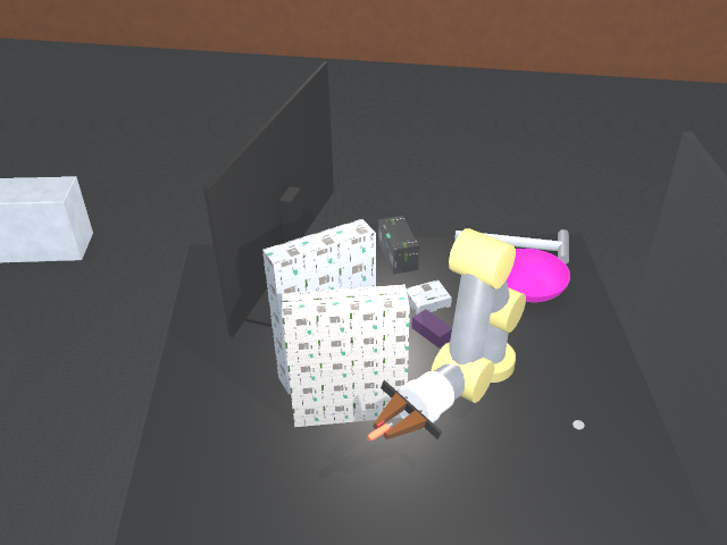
<question>How far into the scene is the bowl located at (537, 275), counting from the camera, in feet? Leave out the unit.</question>
<answer>5.8</answer>
<question>How far back from the lens is the box located at (432, 328), in feet? Leave out the unit.</question>
<answer>5.2</answer>
<question>Looking at this photo, would you say the surface at (620, 419) is nearer to the camera than the hammer located at (537, 243)? (yes/no)</question>
<answer>Yes.</answer>
<question>Does the gap between the lens and the surface at (253, 337) exceed 3.6 feet? (yes/no)</question>
<answer>Yes.</answer>
